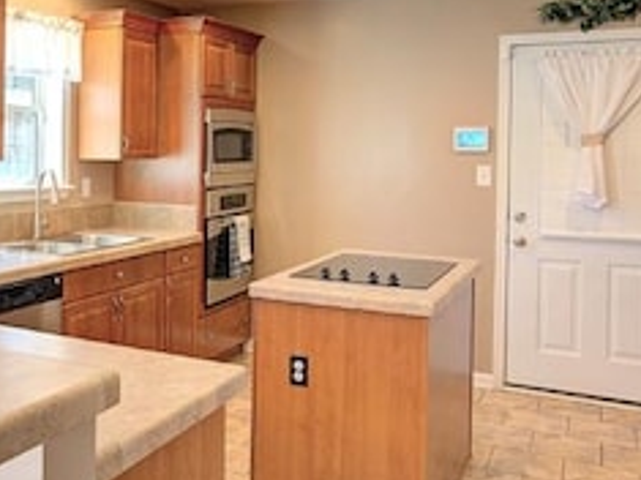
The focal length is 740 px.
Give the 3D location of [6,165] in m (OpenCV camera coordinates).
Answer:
(-1.68, -0.40, 3.72)

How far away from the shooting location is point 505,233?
4793mm

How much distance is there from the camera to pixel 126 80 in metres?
4.10

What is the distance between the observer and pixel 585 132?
455 centimetres

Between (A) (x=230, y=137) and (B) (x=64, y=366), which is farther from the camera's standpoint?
(A) (x=230, y=137)

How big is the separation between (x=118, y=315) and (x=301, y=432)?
1.29 m

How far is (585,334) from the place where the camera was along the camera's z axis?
187 inches

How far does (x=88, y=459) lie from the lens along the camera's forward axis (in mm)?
1028

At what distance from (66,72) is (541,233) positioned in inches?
116

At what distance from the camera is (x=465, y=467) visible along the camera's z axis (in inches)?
140

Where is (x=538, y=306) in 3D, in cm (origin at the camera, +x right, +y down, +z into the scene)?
(123, 36, 481)

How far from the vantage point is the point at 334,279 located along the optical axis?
3002 mm

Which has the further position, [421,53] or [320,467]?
[421,53]

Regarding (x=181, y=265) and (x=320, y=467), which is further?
(x=181, y=265)

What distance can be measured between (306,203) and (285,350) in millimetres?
2443

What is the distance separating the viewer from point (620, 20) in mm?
4432

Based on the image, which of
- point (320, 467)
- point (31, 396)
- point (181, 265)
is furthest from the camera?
point (181, 265)

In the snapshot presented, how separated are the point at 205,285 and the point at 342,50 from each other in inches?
70.6

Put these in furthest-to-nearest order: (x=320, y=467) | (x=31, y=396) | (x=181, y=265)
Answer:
(x=181, y=265)
(x=320, y=467)
(x=31, y=396)

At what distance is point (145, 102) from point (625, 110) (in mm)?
2733

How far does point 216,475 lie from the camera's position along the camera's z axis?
5.40 feet

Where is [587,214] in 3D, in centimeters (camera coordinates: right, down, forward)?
(148, -18, 465)

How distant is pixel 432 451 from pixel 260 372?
65 cm
